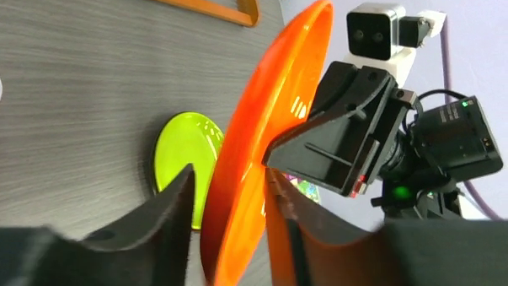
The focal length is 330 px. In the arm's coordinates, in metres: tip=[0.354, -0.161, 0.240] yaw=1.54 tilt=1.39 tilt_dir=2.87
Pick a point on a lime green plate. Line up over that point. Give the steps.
Lime green plate: at (190, 139)
Where the gripper would land: (17, 213)
Gap right in the picture ≈ 0.182 m
Gap up in the picture ≈ 0.117 m
Picture right, in the arm's axes = (cos(yaw), sin(yaw)) = (cos(1.54), sin(1.54)) = (0.031, 1.000)
Picture up, in the arm's axes = (-sin(yaw), cos(yaw)) = (-1.000, 0.031)
Move = gap right * picture right + gap up * picture up = 0.182 * (0.031, 1.000) + 0.117 * (-1.000, 0.031) = (-0.111, 0.186) m
Goal = tip + move = (0.354, -0.161) + (-0.111, 0.186) = (0.243, 0.025) m
Distance to move = sqrt((-0.111)^2 + 0.186^2) = 0.217 m
Lined up before the move (within 0.02 m)? 0.217 >= 0.02, so no
